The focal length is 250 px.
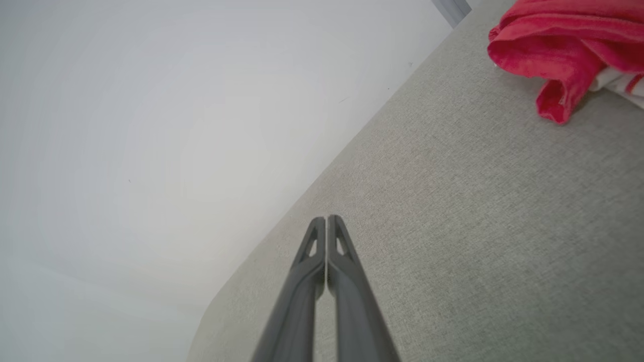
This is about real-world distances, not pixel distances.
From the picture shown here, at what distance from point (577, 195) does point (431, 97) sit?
18.7 centimetres

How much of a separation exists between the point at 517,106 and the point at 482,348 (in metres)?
0.173

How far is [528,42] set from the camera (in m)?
0.162

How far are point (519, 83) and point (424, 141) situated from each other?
0.295ft

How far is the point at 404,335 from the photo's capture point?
0.570 ft

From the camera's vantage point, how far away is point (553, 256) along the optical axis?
12.8 cm

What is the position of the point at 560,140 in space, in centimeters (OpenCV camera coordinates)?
(15.2, -2.6, 15.0)

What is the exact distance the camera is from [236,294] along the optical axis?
1.642ft

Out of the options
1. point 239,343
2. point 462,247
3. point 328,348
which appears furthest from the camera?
point 239,343

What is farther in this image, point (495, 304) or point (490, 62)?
point (490, 62)

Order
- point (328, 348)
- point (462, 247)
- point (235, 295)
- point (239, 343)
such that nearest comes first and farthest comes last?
point (462, 247) < point (328, 348) < point (239, 343) < point (235, 295)

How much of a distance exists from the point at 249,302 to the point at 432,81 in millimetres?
434

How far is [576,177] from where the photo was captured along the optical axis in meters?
0.135

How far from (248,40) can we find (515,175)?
0.450 m

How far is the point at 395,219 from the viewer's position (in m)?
0.230

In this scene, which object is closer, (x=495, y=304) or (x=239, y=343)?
(x=495, y=304)

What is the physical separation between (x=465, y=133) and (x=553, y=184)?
0.085 meters

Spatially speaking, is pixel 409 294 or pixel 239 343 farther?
pixel 239 343

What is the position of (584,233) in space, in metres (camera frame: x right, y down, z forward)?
(0.137, 0.027, 0.121)

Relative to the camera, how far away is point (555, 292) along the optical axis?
0.396ft

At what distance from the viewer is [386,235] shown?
22.8 cm

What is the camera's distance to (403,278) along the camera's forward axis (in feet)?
0.636

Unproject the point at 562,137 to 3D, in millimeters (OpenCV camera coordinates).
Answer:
(153, -28, 150)
